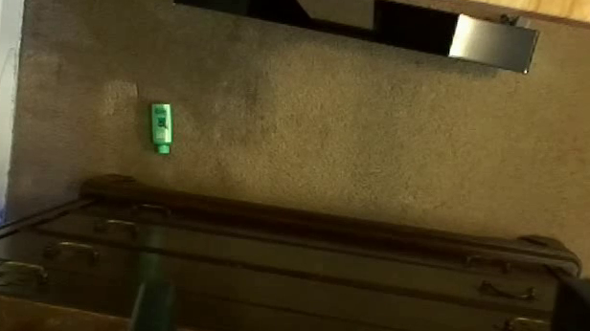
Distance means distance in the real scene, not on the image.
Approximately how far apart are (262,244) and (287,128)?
34.9 cm

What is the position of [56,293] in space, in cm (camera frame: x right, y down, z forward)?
(-23.8, 12.7, 67.4)

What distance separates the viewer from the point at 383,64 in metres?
1.351

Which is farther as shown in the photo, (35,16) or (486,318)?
(35,16)

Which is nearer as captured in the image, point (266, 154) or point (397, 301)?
point (397, 301)

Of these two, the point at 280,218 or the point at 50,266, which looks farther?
the point at 280,218

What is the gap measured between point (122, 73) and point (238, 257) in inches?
23.31

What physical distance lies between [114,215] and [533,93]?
2.577 ft

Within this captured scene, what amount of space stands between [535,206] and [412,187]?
0.231m

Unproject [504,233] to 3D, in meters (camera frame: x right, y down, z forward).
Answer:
(0.396, 0.133, 1.373)

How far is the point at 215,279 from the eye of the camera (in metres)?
0.825

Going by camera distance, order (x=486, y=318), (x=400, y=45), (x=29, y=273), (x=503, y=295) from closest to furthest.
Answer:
(x=29, y=273), (x=486, y=318), (x=503, y=295), (x=400, y=45)

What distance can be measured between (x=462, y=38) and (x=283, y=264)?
1.688 feet

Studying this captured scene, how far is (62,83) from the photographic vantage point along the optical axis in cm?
140.9

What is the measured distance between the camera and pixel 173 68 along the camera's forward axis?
1381mm

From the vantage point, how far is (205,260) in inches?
36.34

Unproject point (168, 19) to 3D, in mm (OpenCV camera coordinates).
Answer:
(-248, -282, 1373)

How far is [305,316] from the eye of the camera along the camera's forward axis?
0.711m

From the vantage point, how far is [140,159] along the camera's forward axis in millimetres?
1402

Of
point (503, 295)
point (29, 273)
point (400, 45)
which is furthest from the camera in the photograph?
point (400, 45)

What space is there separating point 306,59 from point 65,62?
0.484m

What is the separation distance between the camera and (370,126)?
4.475ft

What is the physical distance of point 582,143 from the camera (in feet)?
4.409
